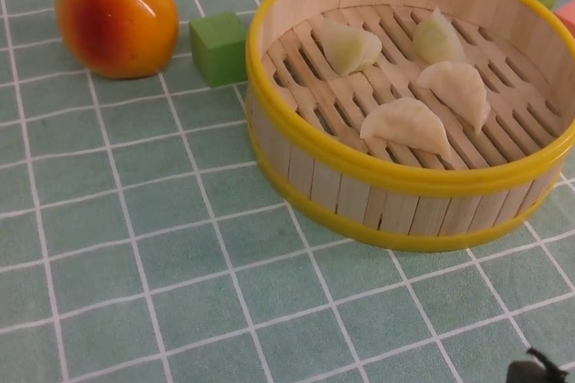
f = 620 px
**Question:** Counting items across the picture from one side, which side, right or left, should you count from for the dumpling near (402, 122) to be counted before the orange fruit near (119, 31)? Format: JSON
**Answer:** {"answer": "right"}

**Question:** Measuring horizontal pixel position from the image's left edge, is the dumpling farther from that edge than the orange fruit near (119, 31)? Format: JSON
**Answer:** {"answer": "yes"}

**Question:** Suppose the image is a map with north at the bottom. Is the orange fruit near (119, 31) north of the dumpling? Format: JSON
**Answer:** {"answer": "no"}

**Question:** If a waterline drawn on the image rose steadily from its bottom edge, which of the orange fruit near (119, 31) or the dumpling would it reach last? Format: JSON
**Answer:** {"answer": "the orange fruit"}

